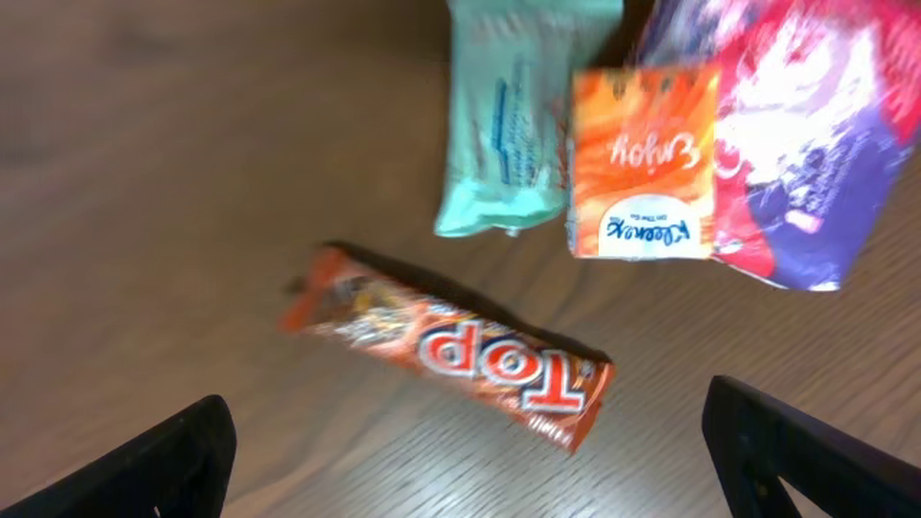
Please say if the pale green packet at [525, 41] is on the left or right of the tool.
right

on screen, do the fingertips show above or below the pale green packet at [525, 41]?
below

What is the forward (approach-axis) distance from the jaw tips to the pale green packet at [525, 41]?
0.174 metres

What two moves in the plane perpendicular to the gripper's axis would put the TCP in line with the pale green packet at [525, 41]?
right by 0.032 metres; up by 0.073 metres

